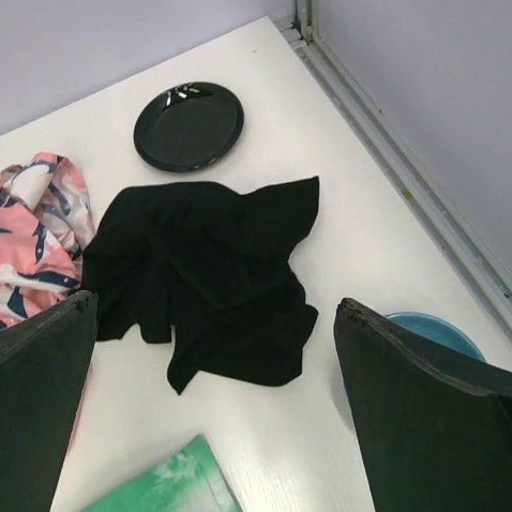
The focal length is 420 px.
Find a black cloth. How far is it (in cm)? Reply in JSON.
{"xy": [190, 255], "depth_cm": 42.4}
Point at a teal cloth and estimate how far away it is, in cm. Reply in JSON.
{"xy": [187, 482], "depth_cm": 37.2}
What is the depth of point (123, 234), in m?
0.410
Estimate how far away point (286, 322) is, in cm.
42.1
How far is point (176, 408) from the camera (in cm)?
41.6
